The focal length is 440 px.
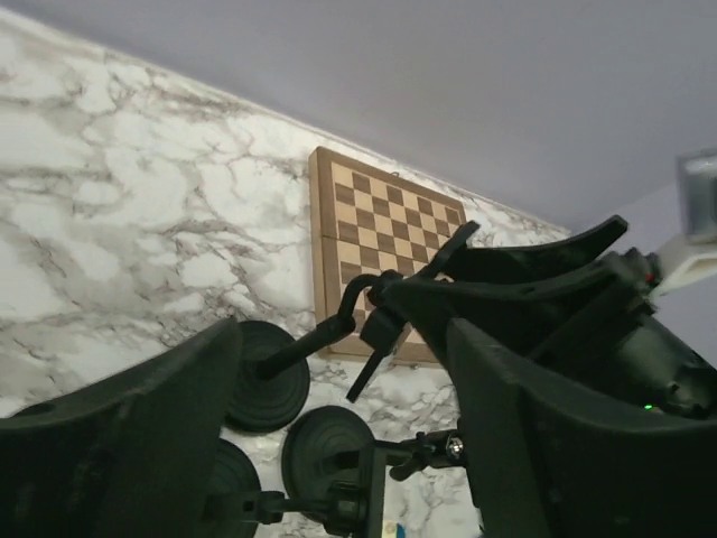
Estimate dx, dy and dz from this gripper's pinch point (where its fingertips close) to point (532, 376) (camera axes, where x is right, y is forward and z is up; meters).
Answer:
(0.043, -0.056, -0.003)

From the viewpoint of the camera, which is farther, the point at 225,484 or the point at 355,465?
the point at 355,465

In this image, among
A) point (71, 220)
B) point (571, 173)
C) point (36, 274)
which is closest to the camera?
point (36, 274)

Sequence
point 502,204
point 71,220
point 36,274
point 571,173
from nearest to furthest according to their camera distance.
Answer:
1. point 36,274
2. point 71,220
3. point 571,173
4. point 502,204

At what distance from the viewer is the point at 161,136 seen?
0.485 m

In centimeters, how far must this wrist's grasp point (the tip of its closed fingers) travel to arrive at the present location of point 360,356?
36.6

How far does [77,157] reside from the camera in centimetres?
42.1

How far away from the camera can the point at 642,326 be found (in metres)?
0.220

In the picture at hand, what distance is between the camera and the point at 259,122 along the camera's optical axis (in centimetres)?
58.2

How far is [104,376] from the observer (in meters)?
0.364

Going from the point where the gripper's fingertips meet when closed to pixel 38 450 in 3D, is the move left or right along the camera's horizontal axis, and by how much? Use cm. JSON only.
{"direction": "left", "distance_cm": 3.7}

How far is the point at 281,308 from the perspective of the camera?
49.0 centimetres

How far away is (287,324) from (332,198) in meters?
0.180

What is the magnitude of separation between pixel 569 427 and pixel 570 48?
2.133 ft

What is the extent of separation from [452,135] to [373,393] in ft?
1.407

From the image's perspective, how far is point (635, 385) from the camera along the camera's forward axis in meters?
0.214

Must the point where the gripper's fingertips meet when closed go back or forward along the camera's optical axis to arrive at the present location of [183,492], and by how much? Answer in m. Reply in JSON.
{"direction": "back", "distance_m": 0.047}

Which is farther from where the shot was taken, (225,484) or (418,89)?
(418,89)

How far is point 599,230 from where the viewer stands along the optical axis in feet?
0.863

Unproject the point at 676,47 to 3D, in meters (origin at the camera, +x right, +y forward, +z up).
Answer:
(0.427, 0.589, 0.307)

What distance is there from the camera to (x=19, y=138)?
0.396 metres

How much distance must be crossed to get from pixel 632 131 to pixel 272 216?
0.630 meters

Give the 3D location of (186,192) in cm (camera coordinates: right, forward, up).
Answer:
(-19.1, 47.7, 9.0)

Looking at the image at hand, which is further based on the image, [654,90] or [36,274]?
[654,90]

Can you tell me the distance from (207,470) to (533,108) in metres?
0.696

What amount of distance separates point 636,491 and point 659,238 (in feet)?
3.428

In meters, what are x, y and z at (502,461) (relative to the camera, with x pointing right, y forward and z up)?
(0.030, 0.093, -0.040)
